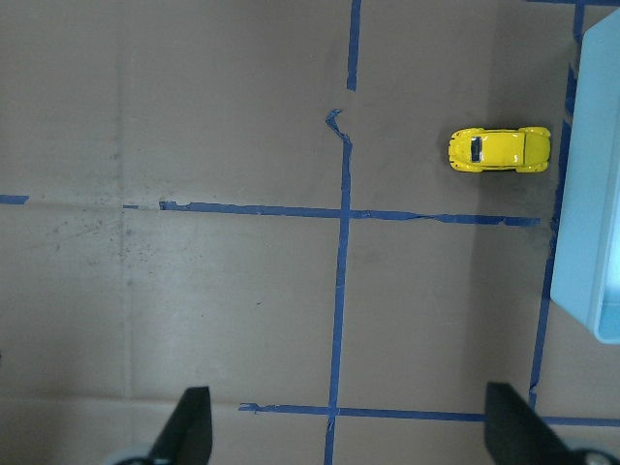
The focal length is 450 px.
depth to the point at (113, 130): 49.5 centimeters.
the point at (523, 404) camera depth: 12.8 centimeters.
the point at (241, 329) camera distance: 52.8 centimeters.
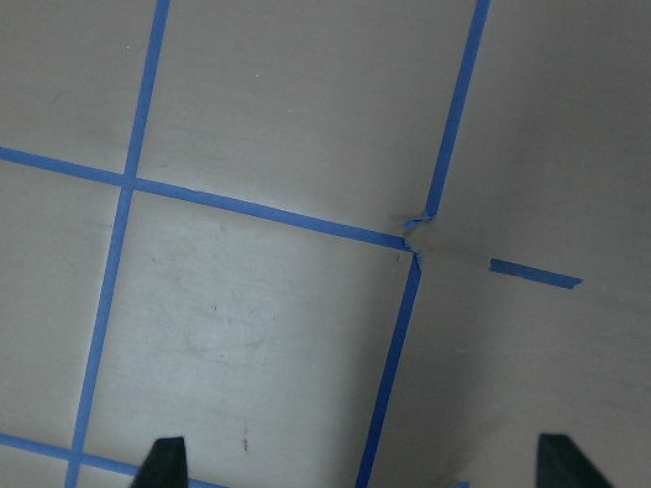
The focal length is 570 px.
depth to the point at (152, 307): 47.2 centimeters.
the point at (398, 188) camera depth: 45.3 centimeters.
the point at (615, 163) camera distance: 44.6 centimeters.
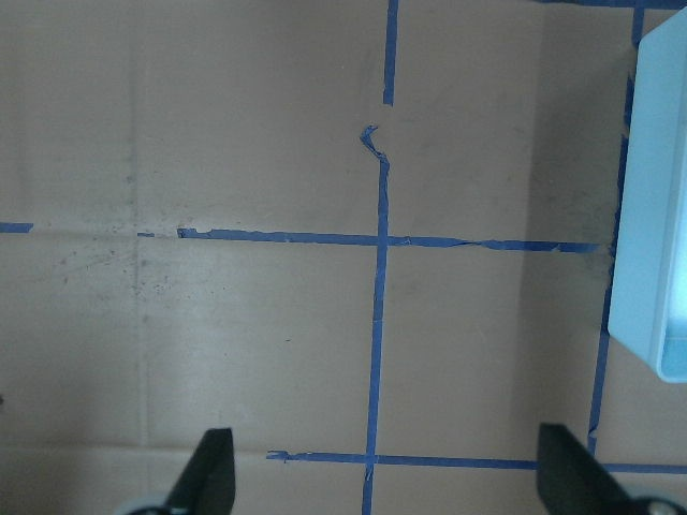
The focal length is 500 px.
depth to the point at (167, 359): 52.9 centimeters.
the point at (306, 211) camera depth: 50.5 centimeters.
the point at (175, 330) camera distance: 52.4 centimeters.
